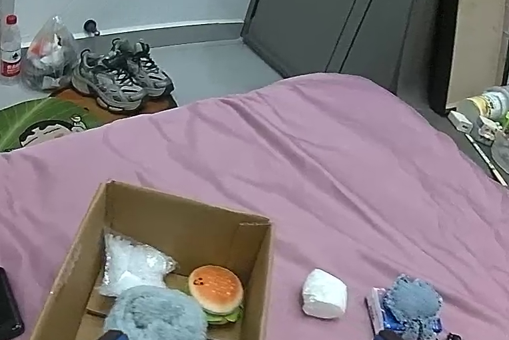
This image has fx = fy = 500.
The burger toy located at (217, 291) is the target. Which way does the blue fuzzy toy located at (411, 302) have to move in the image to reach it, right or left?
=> left
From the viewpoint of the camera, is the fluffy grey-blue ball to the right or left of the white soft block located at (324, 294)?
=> left
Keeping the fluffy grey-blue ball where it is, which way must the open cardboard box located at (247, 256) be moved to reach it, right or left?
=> left
